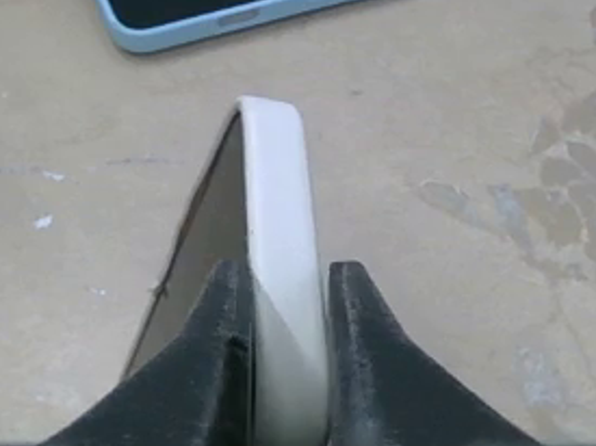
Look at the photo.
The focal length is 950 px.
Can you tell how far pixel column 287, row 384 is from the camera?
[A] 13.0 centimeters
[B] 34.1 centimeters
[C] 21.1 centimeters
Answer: [A] 13.0 centimeters
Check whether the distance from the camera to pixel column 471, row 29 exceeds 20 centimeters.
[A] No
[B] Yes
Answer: [B] Yes
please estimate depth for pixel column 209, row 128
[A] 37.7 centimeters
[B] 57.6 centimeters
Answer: [A] 37.7 centimeters
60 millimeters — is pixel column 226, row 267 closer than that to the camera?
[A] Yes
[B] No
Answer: [B] No
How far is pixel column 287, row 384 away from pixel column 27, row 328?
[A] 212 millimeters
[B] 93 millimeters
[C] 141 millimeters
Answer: [A] 212 millimeters
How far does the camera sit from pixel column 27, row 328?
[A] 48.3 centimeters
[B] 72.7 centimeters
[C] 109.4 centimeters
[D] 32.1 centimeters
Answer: [D] 32.1 centimeters
